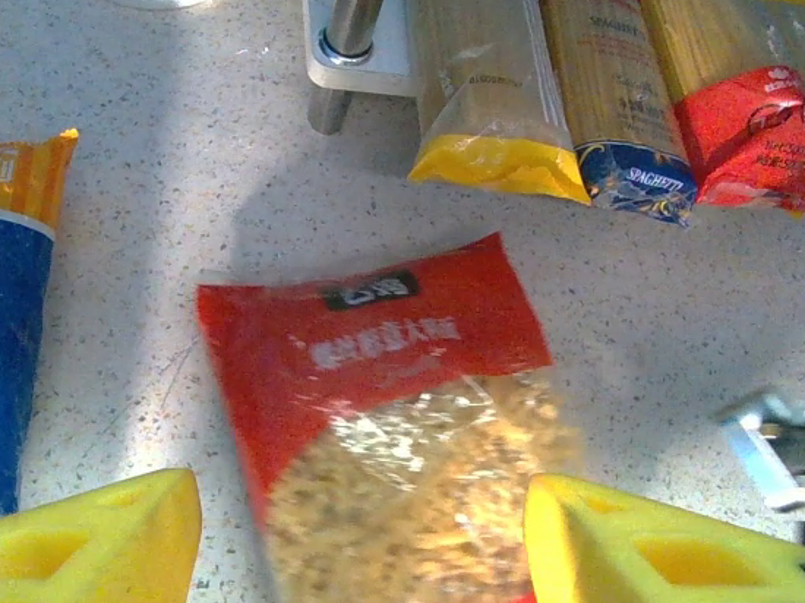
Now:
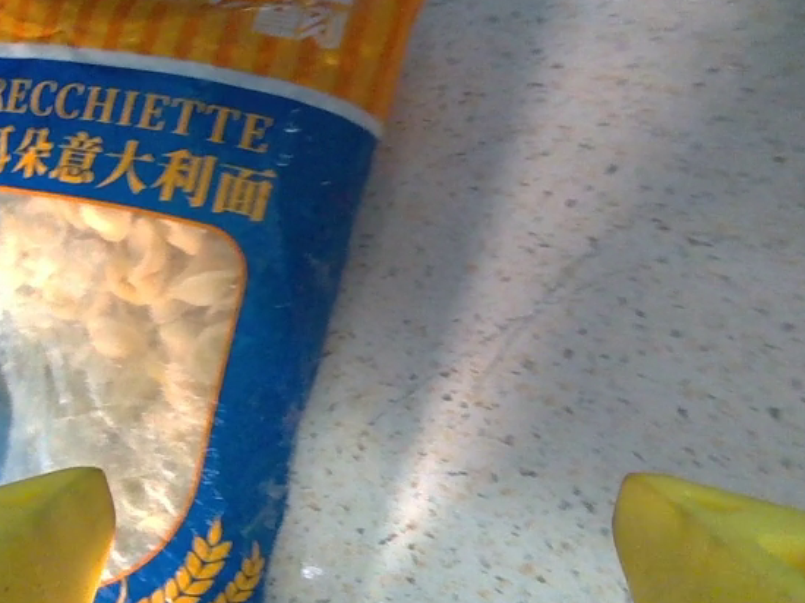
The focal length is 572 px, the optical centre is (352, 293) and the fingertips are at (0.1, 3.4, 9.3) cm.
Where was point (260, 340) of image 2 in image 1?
out of view
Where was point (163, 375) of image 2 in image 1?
out of view
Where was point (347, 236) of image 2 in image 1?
[40, 309]
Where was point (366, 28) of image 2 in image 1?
[31, 169]
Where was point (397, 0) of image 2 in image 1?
[51, 152]
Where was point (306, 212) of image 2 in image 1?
[2, 290]
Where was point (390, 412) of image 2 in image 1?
[98, 442]
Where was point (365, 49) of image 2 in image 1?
[32, 181]
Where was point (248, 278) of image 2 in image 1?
out of view
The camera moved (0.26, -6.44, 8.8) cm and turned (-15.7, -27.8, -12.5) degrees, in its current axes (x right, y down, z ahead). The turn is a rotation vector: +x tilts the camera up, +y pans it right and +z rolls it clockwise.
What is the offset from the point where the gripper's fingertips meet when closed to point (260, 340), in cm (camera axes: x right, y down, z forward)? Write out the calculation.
Same point in image 1: out of view, so can't triangulate
Depth by eye ~ 17.2 cm
Right of the camera = (x - centre x) * depth / focal length = (260 - 352) * 17.2 / 572 = -2.8 cm
Down from the camera = (y - centre y) * depth / focal length = (340 - 293) * 17.2 / 572 = 1.4 cm
Offset = (right, down, depth) - fingertips = (-2.8, 1.4, 17.2) - (0.1, 3.4, 9.3) = (-2.9, -2.0, 7.9) cm
Between the fingers? no
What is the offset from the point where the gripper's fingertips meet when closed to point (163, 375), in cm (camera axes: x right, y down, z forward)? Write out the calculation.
Same point in image 1: out of view, so can't triangulate
Depth by eye ~ 17.2 cm
Right of the camera = (x - centre x) * depth / focal length = (163 - 352) * 17.2 / 572 = -5.7 cm
Down from the camera = (y - centre y) * depth / focal length = (375 - 293) * 17.2 / 572 = 2.5 cm
Offset = (right, down, depth) - fingertips = (-5.7, 2.5, 17.2) - (0.1, 3.4, 9.3) = (-5.8, -0.9, 7.9) cm
Between the fingers? no
